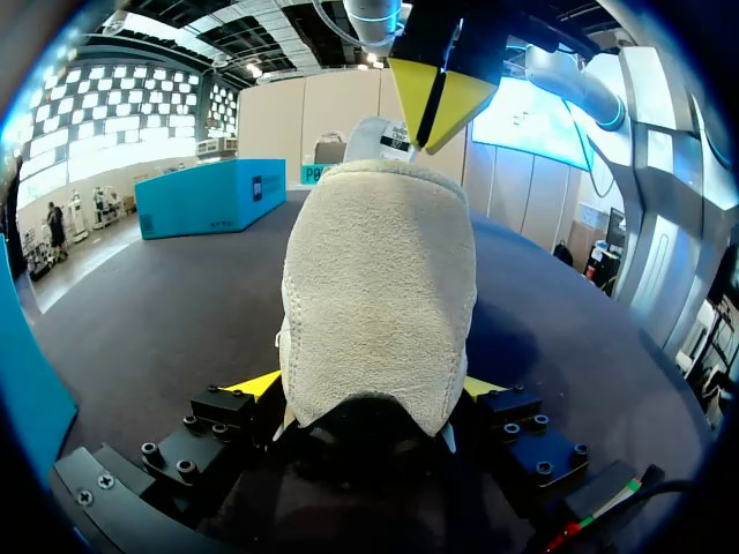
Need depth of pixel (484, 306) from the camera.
9.1 in
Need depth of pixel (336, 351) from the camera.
2.7 in
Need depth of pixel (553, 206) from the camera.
74.3 in
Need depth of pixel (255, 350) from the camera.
6.3 in
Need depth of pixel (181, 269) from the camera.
10.6 in
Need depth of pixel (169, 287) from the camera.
8.9 in
